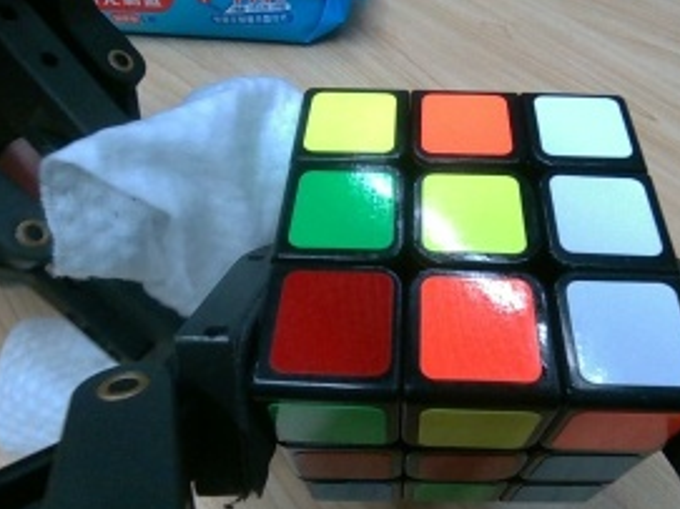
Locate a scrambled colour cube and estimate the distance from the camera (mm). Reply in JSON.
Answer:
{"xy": [472, 221], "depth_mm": 69}

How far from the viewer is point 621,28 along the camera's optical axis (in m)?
0.30

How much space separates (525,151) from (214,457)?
0.06 m

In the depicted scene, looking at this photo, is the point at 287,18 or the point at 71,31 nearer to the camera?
the point at 71,31

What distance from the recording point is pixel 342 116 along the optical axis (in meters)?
0.08

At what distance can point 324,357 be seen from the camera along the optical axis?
63 mm

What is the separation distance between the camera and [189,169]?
99mm

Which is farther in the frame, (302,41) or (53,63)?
(302,41)

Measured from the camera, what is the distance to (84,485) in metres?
0.05

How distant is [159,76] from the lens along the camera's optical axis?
268 mm

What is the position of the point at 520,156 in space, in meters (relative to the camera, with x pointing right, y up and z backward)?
(0.025, 0.014, -0.074)

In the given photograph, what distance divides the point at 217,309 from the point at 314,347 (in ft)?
0.05

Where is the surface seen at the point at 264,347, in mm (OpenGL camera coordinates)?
(-9, -11, -65)

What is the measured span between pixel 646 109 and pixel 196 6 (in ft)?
0.73

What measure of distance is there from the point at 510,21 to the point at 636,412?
0.30m

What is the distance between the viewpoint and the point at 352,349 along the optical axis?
63 mm

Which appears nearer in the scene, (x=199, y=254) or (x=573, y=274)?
(x=573, y=274)

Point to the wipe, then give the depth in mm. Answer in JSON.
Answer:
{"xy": [171, 209], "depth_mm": 99}

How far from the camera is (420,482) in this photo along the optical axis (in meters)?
0.09
